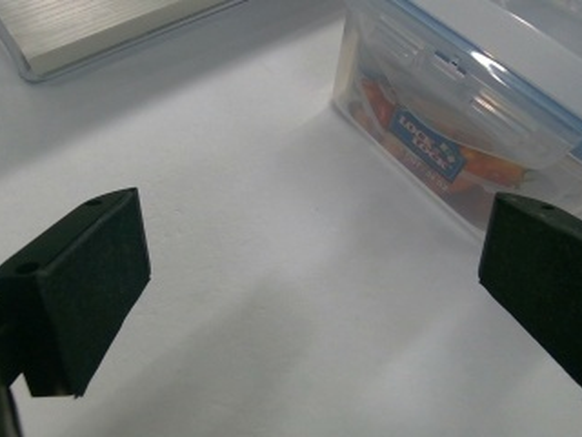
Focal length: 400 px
How big is the depth gap between pixel (x=295, y=111) and pixel (x=446, y=182), in inches? Round it.
Answer: about 1 inch
What's the camera's distance to pixel (x=359, y=182), in inches? Round it.
Answer: about 7 inches
Please compute the straight-line distance between pixel (x=210, y=221) and pixel (x=511, y=397). Report lengths in inches. Round it.
Answer: about 5 inches
